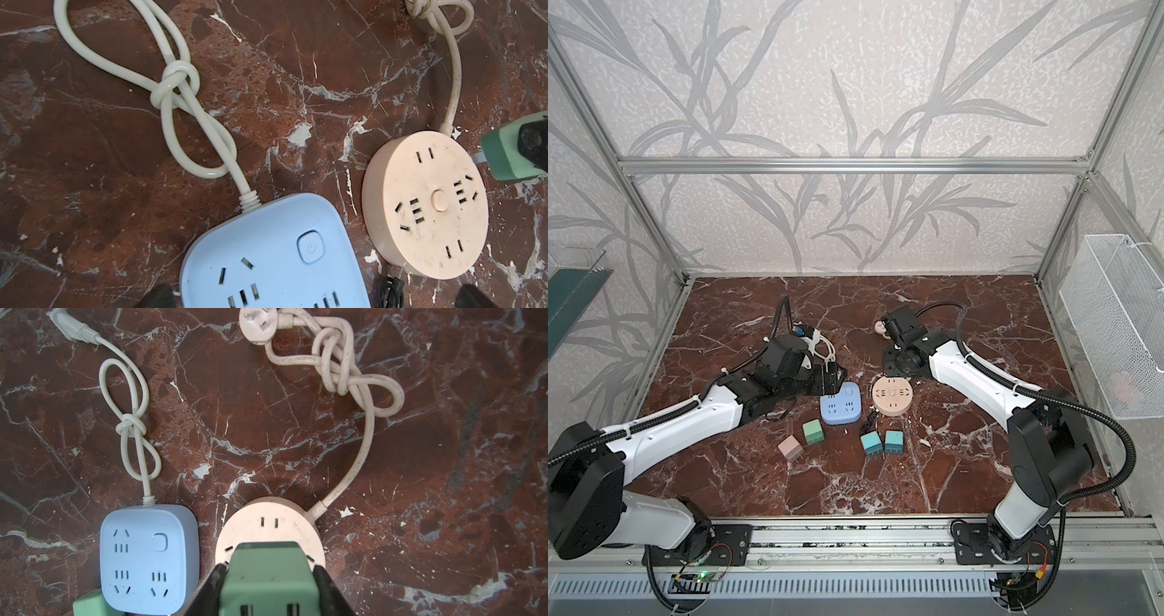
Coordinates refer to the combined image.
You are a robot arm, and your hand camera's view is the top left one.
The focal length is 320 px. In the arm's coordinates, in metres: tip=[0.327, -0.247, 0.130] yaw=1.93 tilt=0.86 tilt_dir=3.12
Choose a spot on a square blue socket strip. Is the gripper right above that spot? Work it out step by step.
Square blue socket strip: pixel (277, 307)
Going straight down, the gripper lands at: (246, 274)
Error right in the picture: about 0.018 m
Error up in the picture: about -0.017 m
Picture right, in the arm's axes = (cos(yaw), sin(yaw)) = (cos(1.93), sin(1.93)) = (-0.352, 0.936)
Picture up, in the arm's axes = (-sin(yaw), cos(yaw)) = (-0.936, -0.352)
Move = error right * picture right + error up * picture up = 0.018 * (-0.352, 0.936) + (-0.017) * (-0.936, -0.352) = (0.010, 0.023) m
New position = tip + move = (0.327, -0.247) + (0.010, 0.023) = (0.337, -0.224) m
Distance to move = sqrt(0.010^2 + 0.023^2) = 0.025 m
Lined up (within 0.02 m)? 0.025 >= 0.02, so no
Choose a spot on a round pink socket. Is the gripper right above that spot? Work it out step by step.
Round pink socket: pixel (425, 203)
Going straight down, the gripper lands at: (246, 274)
Error right in the picture: about 0.128 m
Error up in the picture: about 0.040 m
Picture right, in the arm's axes = (cos(yaw), sin(yaw)) = (cos(1.93), sin(1.93)) = (-0.352, 0.936)
Picture up, in the arm's axes = (-sin(yaw), cos(yaw)) = (-0.936, -0.352)
Move = error right * picture right + error up * picture up = 0.128 * (-0.352, 0.936) + 0.040 * (-0.936, -0.352) = (-0.082, 0.106) m
New position = tip + move = (0.327, -0.247) + (-0.082, 0.106) = (0.245, -0.141) m
Distance to move = sqrt((-0.082)^2 + 0.106^2) = 0.134 m
Lined up (within 0.02 m)? 0.134 >= 0.02, so no
